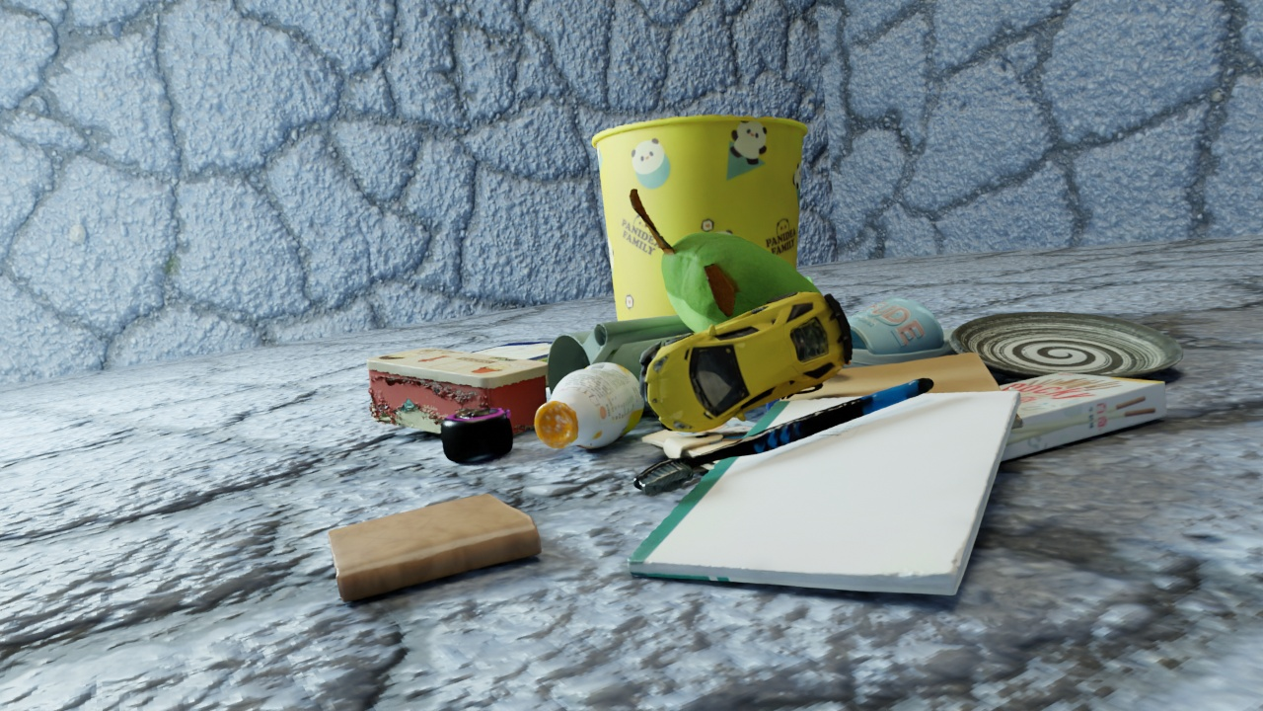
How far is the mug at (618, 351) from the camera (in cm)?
80.8
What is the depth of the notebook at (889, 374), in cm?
62.4
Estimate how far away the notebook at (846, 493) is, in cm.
47.0
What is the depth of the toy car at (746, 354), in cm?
62.3
